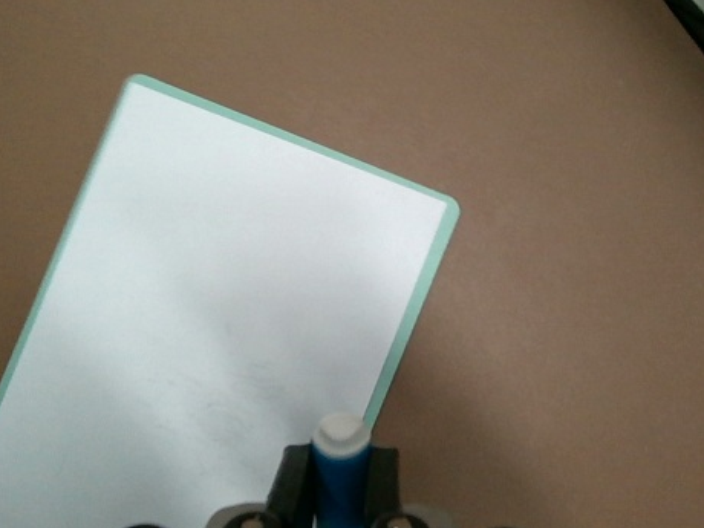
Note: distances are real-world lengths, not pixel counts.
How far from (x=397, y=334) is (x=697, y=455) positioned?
0.633 feet

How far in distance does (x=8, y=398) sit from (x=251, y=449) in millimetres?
154

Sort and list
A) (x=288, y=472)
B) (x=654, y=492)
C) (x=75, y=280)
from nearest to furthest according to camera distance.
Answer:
(x=288, y=472), (x=654, y=492), (x=75, y=280)

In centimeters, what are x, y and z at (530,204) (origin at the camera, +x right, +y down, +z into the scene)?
(10.8, -3.6, 35.5)

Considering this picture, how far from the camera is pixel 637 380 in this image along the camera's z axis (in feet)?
1.129

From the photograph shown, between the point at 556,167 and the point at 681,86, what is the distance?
0.303 feet

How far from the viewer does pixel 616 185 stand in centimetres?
35.1

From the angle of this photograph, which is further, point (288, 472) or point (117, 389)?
point (117, 389)

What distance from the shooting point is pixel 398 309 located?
35.6cm

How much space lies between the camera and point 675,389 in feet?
1.122

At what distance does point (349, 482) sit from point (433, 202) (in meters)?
0.234

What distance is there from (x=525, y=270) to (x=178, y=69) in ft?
0.813

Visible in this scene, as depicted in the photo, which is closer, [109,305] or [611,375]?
[611,375]

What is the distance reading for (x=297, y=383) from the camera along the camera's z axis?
0.358 m

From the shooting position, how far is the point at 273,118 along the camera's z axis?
0.369 metres

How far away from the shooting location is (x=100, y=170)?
1.228 feet

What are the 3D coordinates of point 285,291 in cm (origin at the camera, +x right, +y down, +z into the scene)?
(-4.0, 1.7, 36.1)

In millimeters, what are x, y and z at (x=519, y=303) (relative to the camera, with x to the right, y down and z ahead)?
(101, 24, 352)

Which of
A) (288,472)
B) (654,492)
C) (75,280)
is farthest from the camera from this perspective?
(75,280)

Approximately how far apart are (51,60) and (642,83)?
36.8 centimetres

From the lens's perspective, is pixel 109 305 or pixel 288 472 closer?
pixel 288 472

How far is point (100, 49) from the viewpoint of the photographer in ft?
1.245

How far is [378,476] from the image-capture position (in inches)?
5.48
